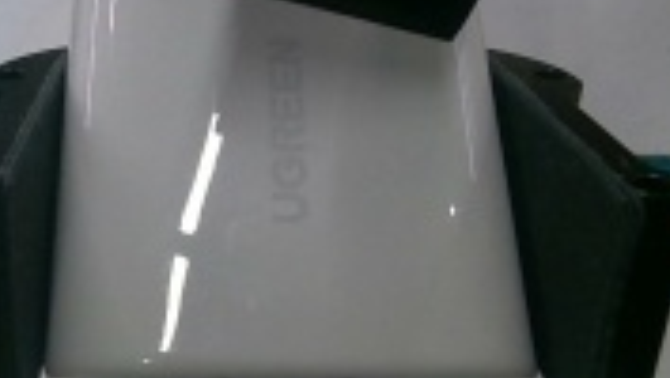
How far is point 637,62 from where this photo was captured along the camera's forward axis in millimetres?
243

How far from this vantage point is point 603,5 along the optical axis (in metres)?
0.257

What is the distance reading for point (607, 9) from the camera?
25.6cm

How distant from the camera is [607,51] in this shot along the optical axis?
9.71 inches

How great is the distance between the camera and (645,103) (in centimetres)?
23.4
